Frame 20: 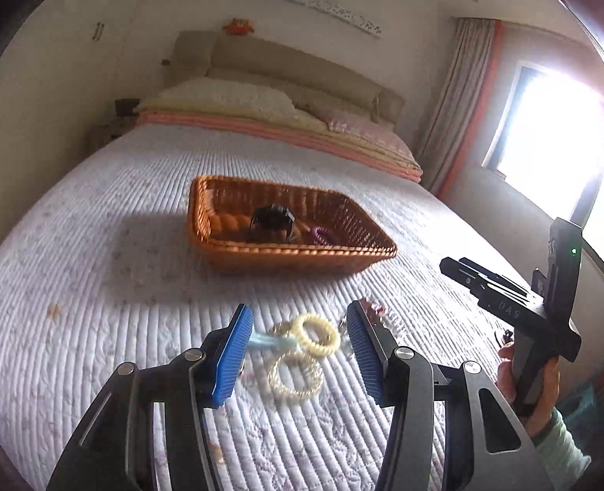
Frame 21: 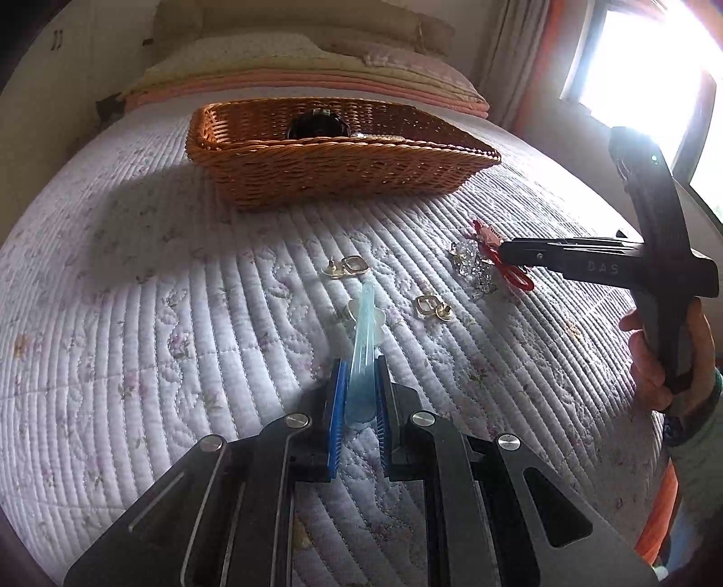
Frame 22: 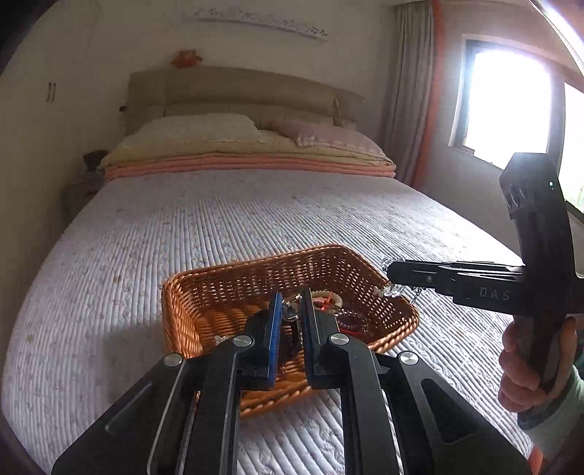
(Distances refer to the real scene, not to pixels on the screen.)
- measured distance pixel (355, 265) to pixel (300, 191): 0.517 meters
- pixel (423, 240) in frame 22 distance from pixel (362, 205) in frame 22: 0.264 meters
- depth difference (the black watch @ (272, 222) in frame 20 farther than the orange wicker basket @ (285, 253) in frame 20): 0.078 meters
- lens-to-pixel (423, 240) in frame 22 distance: 0.607 meters
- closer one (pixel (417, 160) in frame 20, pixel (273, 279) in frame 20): pixel (273, 279) in frame 20
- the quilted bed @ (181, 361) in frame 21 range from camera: 0.109 meters
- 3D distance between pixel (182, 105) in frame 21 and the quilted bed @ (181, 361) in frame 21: 0.771 meters
